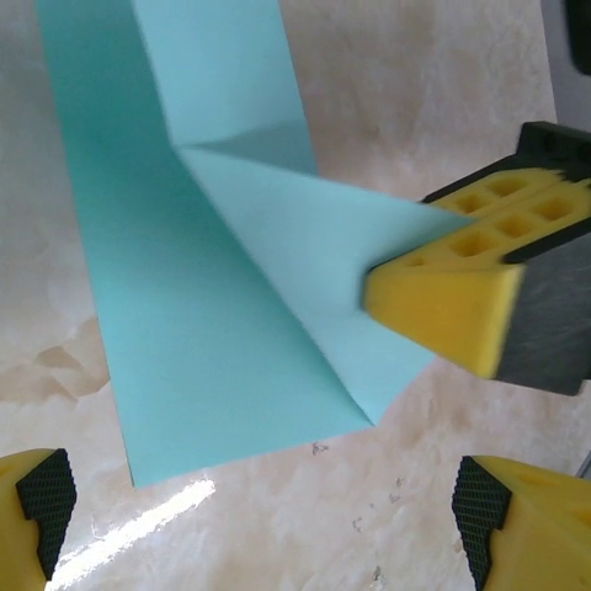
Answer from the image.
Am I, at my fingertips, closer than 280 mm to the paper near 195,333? yes
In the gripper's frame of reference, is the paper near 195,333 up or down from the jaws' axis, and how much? down: 30 mm
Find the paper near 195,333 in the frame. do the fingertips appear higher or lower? lower
